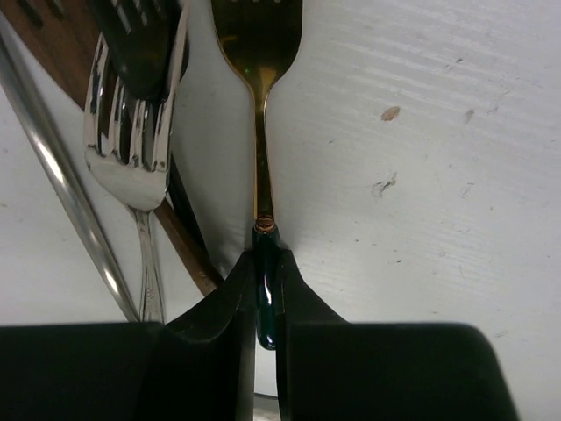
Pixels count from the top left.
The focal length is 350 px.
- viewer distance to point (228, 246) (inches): 5.7
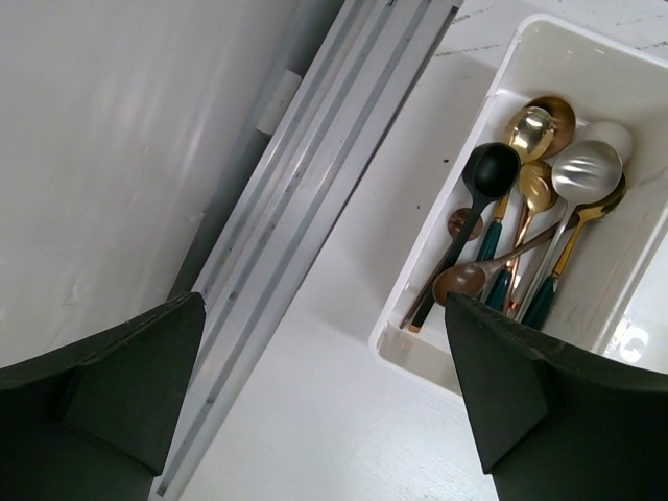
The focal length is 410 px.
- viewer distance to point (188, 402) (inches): 16.9
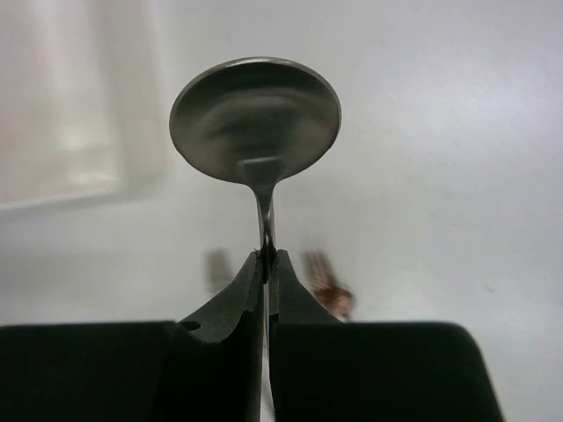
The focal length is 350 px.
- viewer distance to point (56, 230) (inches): 16.2
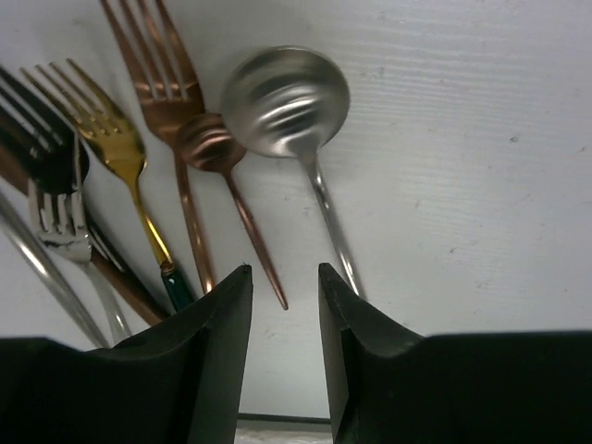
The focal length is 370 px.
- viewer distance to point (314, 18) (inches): 5.3
